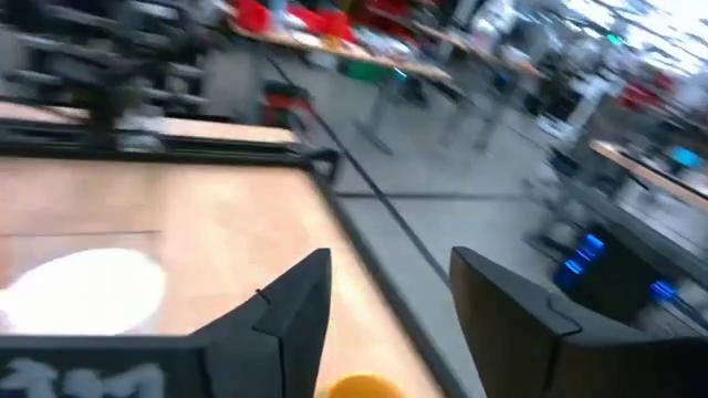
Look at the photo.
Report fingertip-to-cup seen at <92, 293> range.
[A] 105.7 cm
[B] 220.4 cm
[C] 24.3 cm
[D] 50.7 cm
C
